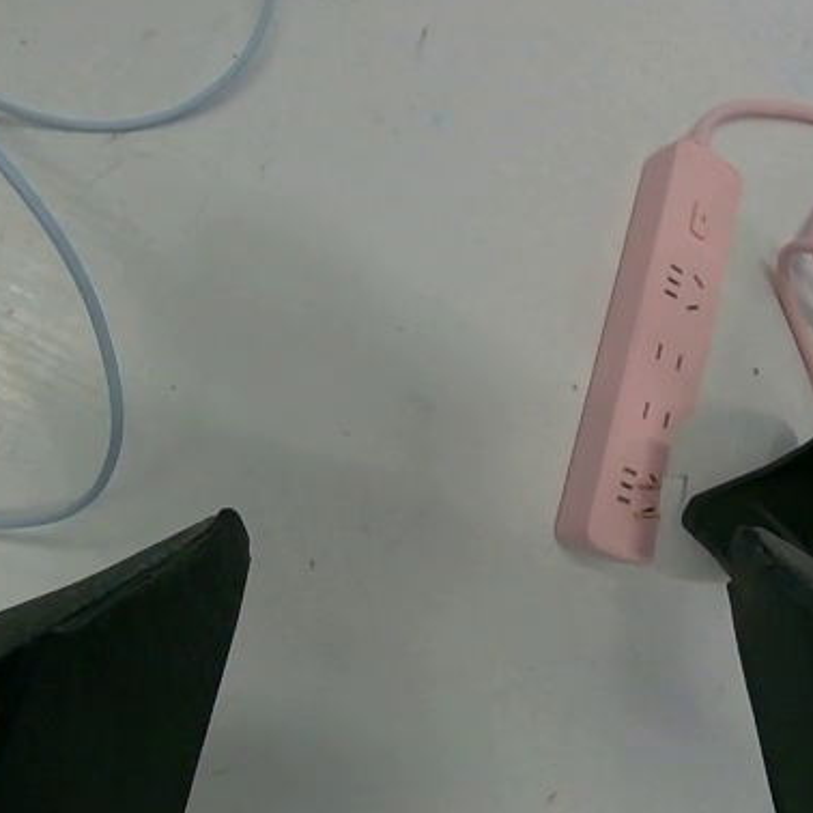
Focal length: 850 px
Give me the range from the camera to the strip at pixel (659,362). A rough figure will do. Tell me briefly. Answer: From the viewpoint of this photo, the strip at pixel (659,362) is 15 inches away.
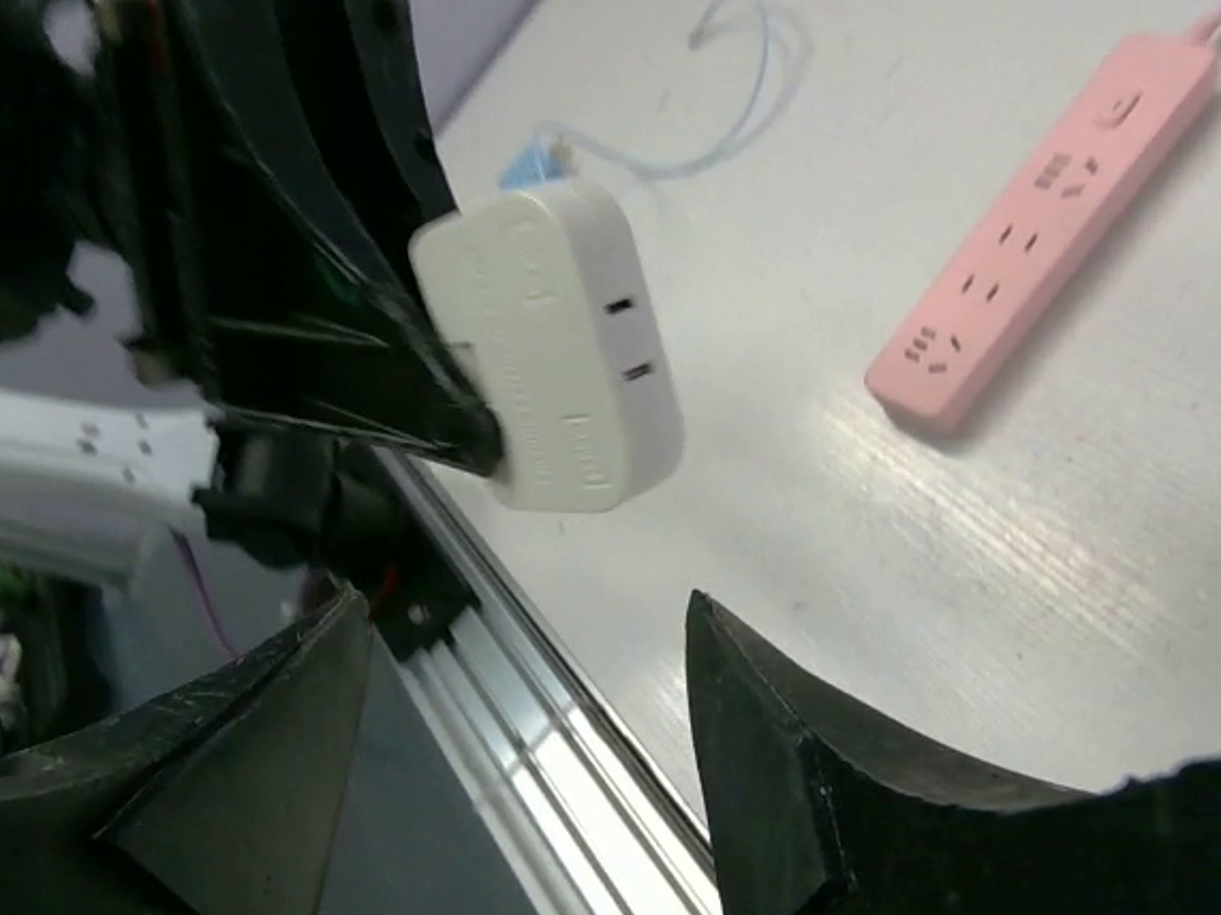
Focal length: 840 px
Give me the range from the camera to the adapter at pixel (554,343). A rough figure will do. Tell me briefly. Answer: From the viewpoint of this photo, the adapter at pixel (554,343) is 6 inches away.
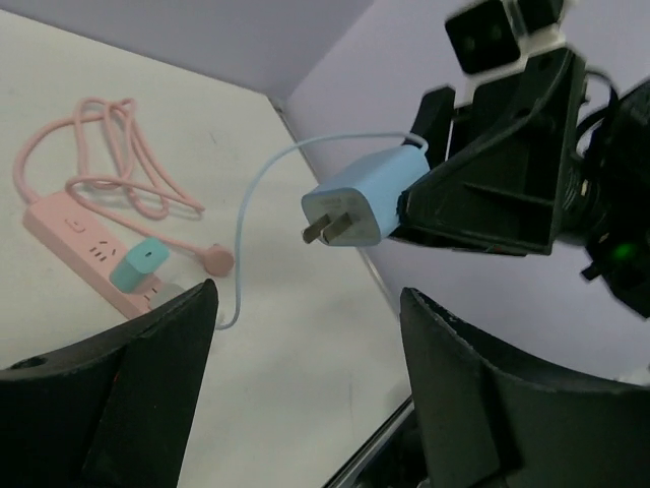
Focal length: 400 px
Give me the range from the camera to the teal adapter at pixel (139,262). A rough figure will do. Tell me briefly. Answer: From the viewpoint of this photo, the teal adapter at pixel (139,262) is 14 inches away.
